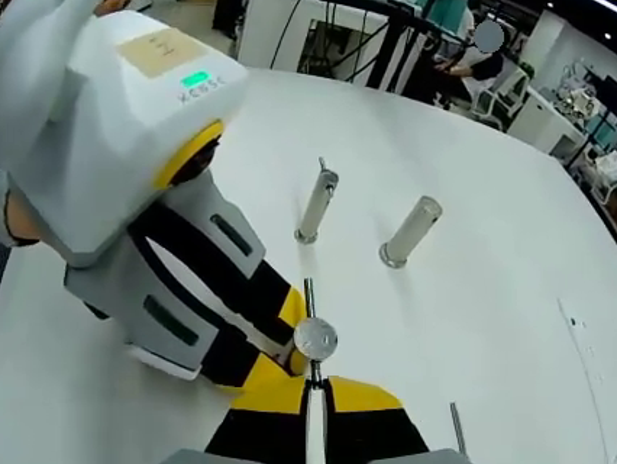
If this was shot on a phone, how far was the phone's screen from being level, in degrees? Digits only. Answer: 43
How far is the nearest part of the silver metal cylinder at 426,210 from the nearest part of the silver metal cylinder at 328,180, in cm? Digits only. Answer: 5.8
